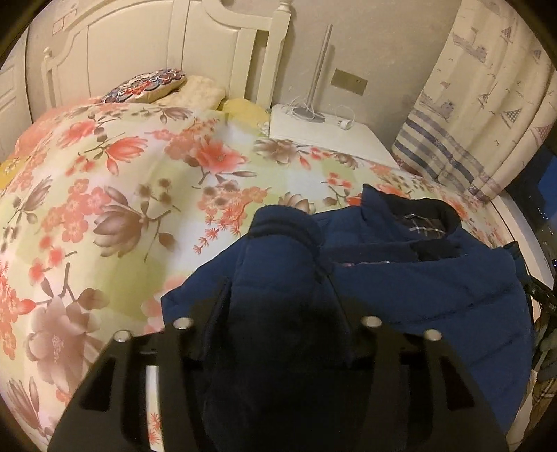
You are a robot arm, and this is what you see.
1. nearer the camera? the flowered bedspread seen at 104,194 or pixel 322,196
the flowered bedspread seen at 104,194
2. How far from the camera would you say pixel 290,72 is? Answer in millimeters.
803 millimetres
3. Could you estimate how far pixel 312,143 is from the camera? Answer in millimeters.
697 millimetres
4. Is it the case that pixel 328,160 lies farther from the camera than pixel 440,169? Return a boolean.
false
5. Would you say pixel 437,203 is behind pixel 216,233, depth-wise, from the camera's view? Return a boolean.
true
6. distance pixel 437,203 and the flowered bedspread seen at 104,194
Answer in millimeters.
448 millimetres
